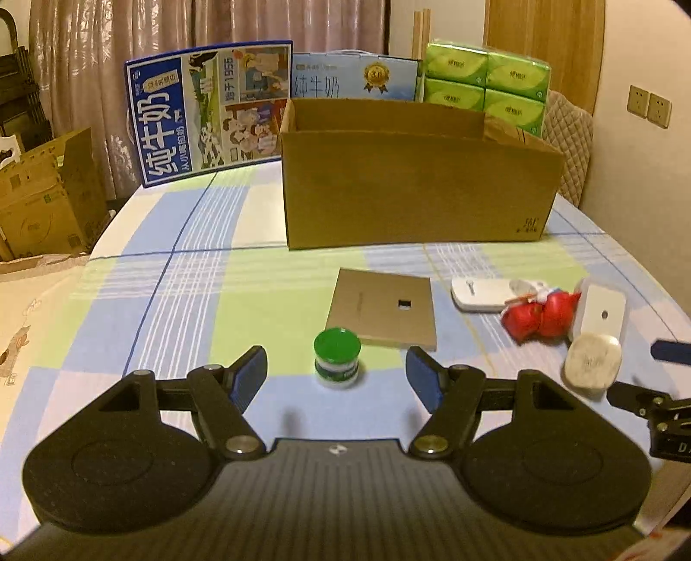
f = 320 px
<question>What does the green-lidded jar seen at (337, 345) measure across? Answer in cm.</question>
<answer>Something like 2.7 cm.</answer>
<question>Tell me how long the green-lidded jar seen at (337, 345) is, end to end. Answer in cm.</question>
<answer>My estimate is 4.1 cm.</answer>
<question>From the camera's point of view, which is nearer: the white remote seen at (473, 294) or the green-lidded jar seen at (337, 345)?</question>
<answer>Looks like the green-lidded jar.</answer>
